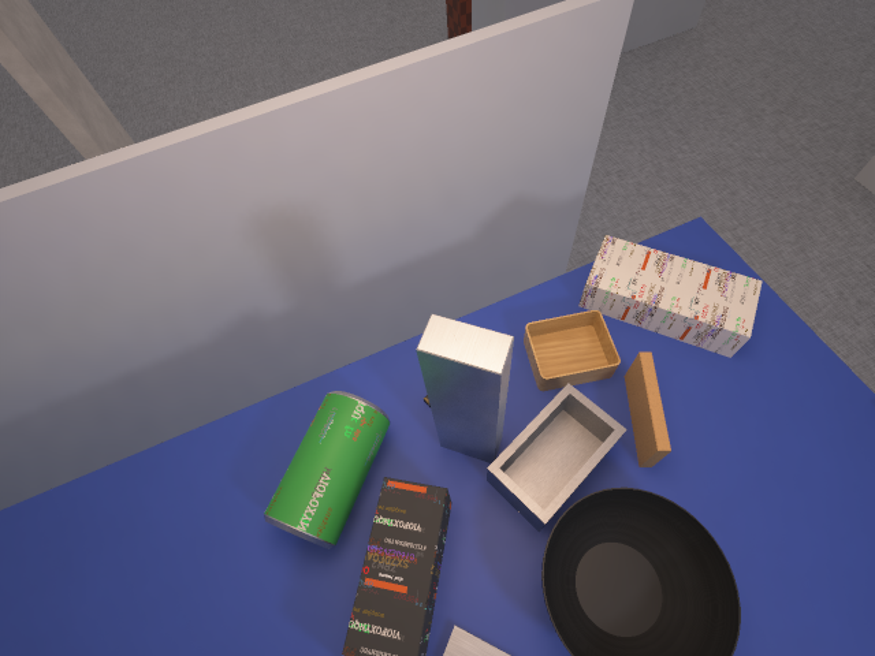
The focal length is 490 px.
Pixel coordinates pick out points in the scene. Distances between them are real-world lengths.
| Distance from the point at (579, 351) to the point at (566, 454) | 0.11m |
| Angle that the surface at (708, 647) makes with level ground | 68 degrees |
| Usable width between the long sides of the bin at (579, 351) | 0.06m |
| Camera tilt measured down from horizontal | 60 degrees |
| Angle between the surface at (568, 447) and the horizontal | 0 degrees |
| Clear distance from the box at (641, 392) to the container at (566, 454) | 0.02m |
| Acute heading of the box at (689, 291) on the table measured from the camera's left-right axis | 26 degrees |
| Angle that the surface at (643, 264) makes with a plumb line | 90 degrees |
